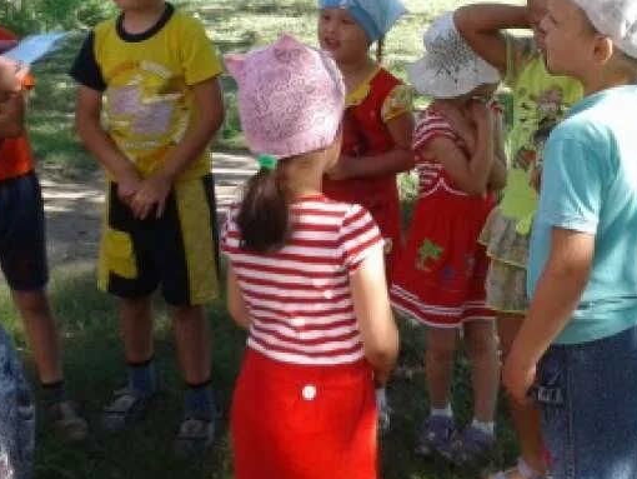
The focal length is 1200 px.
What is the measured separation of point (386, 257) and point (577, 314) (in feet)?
5.33

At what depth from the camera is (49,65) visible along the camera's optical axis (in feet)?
41.9

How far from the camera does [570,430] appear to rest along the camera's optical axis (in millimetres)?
2487

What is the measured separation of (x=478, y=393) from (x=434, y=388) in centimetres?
15

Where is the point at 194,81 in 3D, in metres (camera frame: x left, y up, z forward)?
(0.39, 0.49, 3.72)

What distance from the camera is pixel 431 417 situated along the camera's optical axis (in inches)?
155

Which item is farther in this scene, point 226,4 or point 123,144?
point 226,4

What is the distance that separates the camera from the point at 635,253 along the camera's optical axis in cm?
241

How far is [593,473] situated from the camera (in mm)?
2474

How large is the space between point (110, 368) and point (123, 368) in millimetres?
48

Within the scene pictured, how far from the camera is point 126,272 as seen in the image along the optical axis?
12.8 ft

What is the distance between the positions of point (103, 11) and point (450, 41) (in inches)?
538

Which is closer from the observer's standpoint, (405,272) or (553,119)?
(553,119)

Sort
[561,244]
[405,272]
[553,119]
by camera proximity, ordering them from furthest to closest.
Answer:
[405,272], [553,119], [561,244]

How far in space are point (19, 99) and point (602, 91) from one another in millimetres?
1446

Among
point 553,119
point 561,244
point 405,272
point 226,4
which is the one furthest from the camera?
point 226,4

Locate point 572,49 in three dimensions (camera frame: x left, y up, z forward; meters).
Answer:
(-0.50, 0.37, 2.33)

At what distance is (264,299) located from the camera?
2553mm

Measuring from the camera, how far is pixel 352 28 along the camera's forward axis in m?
3.58

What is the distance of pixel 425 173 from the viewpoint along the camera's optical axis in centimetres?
379

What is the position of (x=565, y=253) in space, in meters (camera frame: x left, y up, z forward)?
(-0.47, -0.03, 2.27)

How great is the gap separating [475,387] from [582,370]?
149 cm

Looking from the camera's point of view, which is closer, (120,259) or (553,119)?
(553,119)
